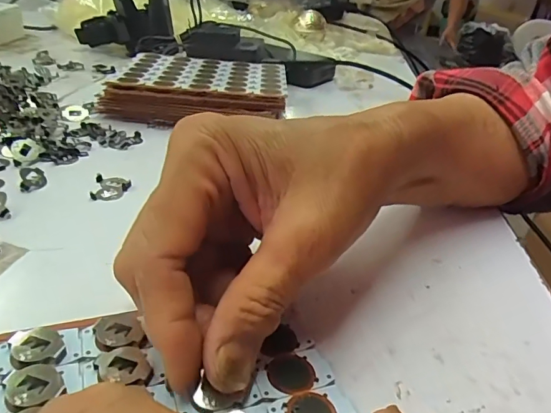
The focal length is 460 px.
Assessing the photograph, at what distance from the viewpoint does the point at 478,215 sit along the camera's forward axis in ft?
0.988

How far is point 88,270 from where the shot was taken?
0.223 metres

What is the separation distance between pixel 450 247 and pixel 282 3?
606mm

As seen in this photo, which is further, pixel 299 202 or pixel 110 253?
pixel 110 253

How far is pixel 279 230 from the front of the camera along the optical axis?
0.534 ft

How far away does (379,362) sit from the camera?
19.0cm

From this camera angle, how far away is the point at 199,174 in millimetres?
159

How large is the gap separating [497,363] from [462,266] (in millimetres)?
69

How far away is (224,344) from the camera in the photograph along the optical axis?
0.158 metres

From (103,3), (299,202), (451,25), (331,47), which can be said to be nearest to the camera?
(299,202)

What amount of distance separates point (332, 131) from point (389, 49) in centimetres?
63.1

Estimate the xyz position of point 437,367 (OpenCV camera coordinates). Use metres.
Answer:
(0.067, 0.066, 0.191)

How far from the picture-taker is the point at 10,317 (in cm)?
19.0

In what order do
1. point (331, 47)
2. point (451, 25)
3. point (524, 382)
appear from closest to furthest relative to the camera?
1. point (524, 382)
2. point (331, 47)
3. point (451, 25)

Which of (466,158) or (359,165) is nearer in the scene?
(359,165)

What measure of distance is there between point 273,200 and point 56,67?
439 mm

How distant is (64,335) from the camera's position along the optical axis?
0.182 m

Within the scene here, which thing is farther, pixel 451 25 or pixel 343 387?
pixel 451 25

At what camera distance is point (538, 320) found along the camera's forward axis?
0.224m

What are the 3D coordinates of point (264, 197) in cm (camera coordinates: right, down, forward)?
(-0.4, -0.3, 16.9)

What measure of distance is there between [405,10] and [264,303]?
2585 mm

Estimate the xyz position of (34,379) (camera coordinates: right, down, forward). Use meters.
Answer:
(-0.085, 0.061, 0.159)

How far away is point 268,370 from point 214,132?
0.305 feet
